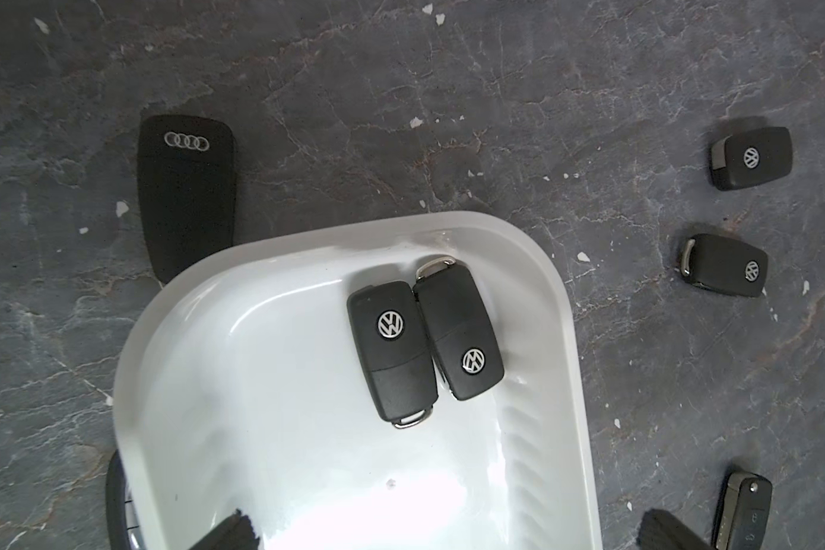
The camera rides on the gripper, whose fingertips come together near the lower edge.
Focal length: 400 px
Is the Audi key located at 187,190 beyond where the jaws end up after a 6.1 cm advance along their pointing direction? Yes
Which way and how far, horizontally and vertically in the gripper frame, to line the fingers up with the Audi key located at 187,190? Left 10.4 cm, then up 5.7 cm
